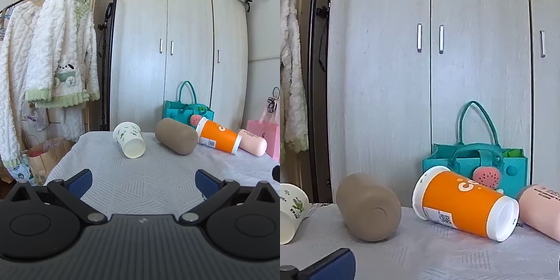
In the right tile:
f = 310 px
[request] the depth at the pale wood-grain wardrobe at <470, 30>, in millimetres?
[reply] Roughly 1038 mm.
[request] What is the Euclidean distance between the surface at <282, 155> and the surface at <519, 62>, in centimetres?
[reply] About 82.7 cm, straight-line.
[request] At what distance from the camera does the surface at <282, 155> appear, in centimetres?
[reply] Somewhere near 88.5 cm.
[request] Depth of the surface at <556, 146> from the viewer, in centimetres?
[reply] 106.8 cm, roughly.
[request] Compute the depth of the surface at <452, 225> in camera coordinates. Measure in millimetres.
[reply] The depth is 423 mm.
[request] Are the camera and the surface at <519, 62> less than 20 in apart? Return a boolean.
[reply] False
